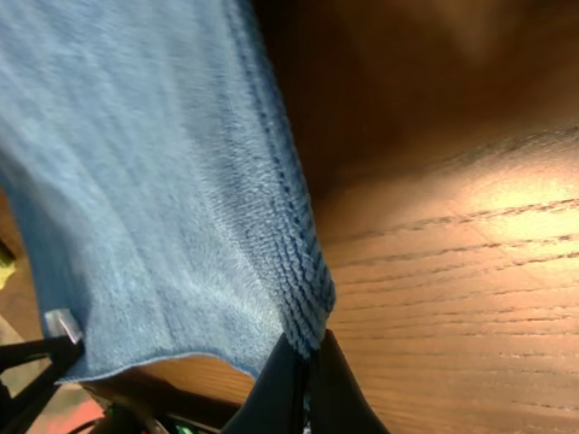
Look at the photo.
d(pixel 440,362, the cloth seen at 138,181):
15 cm
camera-to-cloth seen at 138,181 distance:
18 cm
nearer of pixel 389,414 and pixel 440,362:
pixel 440,362
est. distance pixel 536,300 to pixel 389,414:
11 cm
pixel 349,207 to pixel 247,186 straight line:
3 cm
camera range to pixel 536,300:
11 cm
depth reading for pixel 247,186:
13 cm
pixel 349,207 z distance from camera:
13 cm
